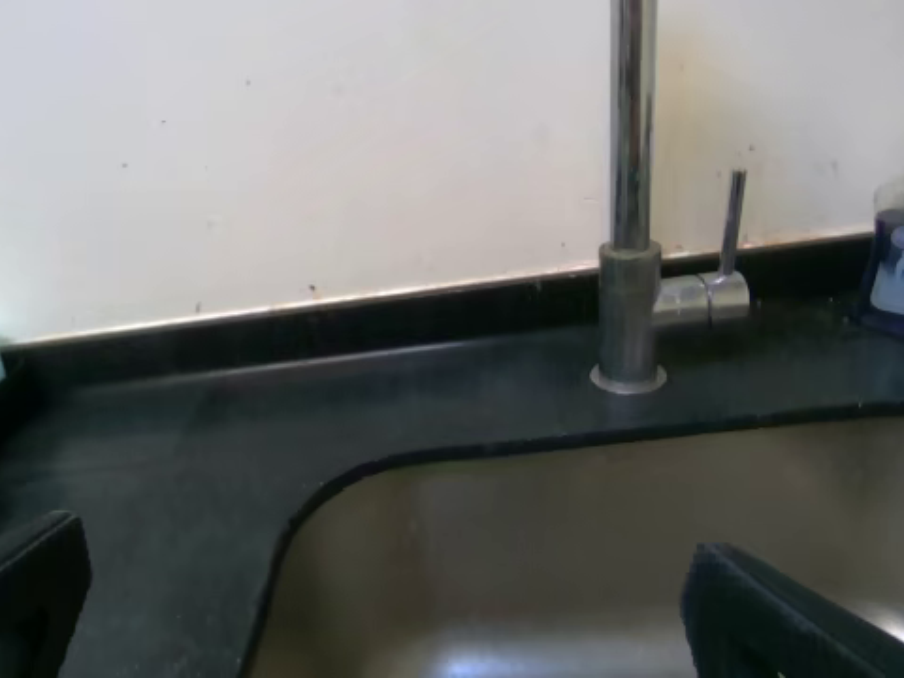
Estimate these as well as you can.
* **end effector tip to the faucet distance:** 32.3cm
